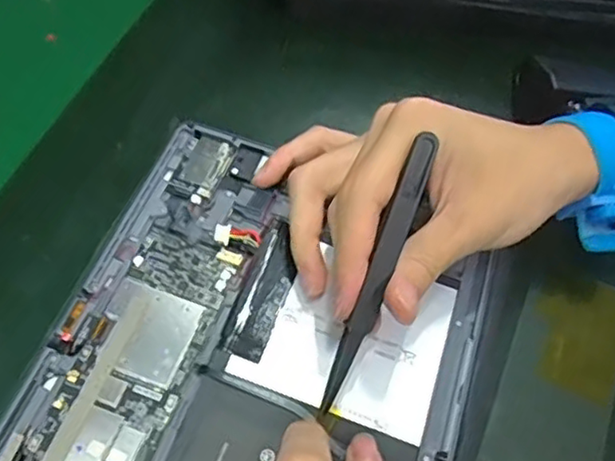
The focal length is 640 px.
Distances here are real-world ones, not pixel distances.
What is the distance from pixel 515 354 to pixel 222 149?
6.78 inches

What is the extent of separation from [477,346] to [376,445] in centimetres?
6.4

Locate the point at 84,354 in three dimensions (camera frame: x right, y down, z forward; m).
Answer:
(-0.092, 0.051, 0.259)

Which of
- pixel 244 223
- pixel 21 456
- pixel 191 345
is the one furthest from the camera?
pixel 244 223

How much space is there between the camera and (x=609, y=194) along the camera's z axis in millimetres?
294

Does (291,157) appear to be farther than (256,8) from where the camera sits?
No

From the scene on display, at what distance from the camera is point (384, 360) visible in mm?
268

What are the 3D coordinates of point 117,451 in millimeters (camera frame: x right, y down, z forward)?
(-72, 83, 239)

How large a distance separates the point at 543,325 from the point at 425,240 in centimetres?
9.9

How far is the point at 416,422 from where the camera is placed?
10.04 inches

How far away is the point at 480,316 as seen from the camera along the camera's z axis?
11.15 inches

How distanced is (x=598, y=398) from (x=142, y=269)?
0.217m

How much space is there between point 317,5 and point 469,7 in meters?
0.095

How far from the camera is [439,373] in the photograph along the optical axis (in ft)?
0.880

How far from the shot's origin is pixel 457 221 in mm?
259

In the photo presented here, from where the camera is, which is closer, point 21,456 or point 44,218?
point 21,456

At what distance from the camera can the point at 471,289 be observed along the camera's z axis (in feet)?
0.945

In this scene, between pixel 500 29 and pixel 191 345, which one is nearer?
pixel 191 345

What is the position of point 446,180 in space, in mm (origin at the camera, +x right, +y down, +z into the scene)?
(56, -20, 261)

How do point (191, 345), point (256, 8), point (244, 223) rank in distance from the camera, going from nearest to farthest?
point (191, 345)
point (244, 223)
point (256, 8)

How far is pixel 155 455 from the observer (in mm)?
241

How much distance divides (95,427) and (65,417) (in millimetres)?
13

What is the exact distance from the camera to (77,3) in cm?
42.8
